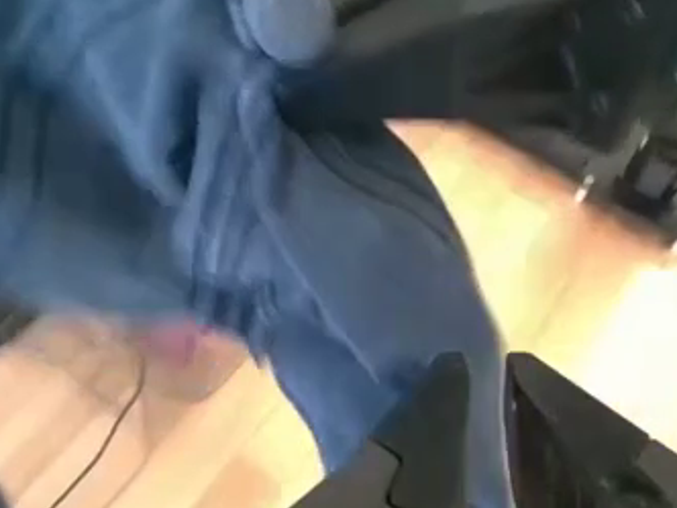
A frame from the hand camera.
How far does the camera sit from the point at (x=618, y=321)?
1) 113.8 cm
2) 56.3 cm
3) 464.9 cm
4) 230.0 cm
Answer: 2
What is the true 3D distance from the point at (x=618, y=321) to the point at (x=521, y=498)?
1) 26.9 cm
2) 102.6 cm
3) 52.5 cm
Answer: 3
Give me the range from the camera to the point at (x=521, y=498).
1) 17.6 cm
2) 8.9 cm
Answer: 2
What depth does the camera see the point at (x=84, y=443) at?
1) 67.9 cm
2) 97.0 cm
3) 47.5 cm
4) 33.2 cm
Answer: 3
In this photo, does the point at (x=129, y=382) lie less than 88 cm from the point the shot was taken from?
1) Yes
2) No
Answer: 1
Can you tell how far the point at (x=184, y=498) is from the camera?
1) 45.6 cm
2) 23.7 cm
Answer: 1
